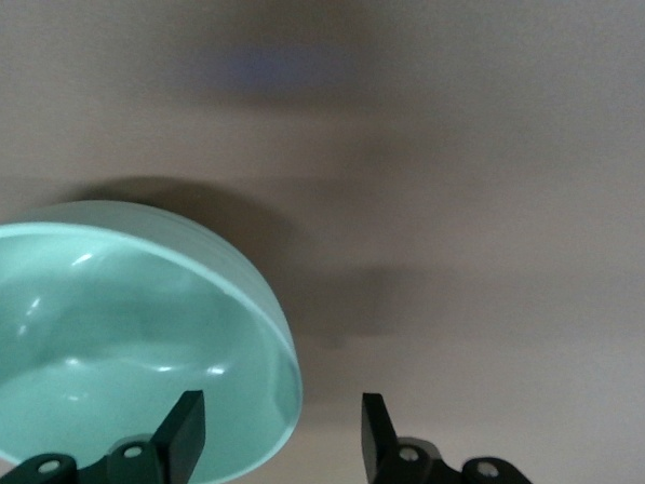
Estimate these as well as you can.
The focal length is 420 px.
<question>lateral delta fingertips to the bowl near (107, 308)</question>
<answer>Looks like 7.7 centimeters to the left.</answer>
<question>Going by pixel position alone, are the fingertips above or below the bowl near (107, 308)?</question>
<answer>The fingertips appear below the bowl near (107, 308) in the photo.</answer>
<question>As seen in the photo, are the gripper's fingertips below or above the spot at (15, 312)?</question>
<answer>The gripper's fingertips appear below the spot at (15, 312) in the photo.</answer>
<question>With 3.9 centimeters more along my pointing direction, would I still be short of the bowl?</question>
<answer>No.</answer>
